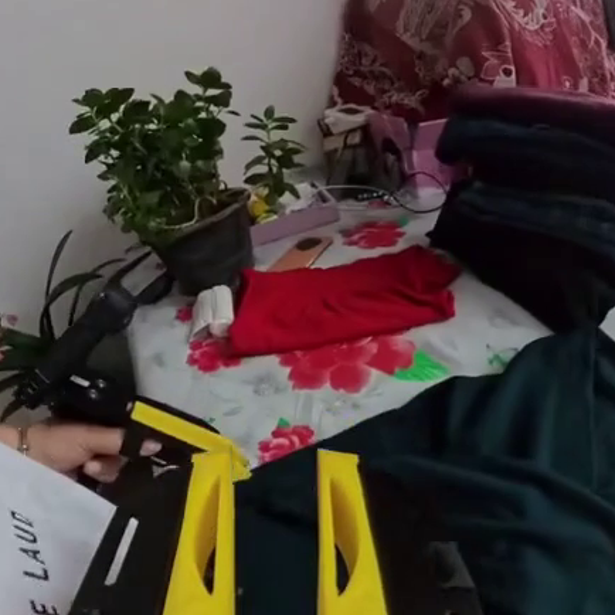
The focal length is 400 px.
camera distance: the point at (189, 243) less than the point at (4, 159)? Yep.
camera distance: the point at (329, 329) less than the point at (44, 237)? Yep.
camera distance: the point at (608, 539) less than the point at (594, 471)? Yep.
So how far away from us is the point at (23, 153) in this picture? Approx. 116.2 centimeters.
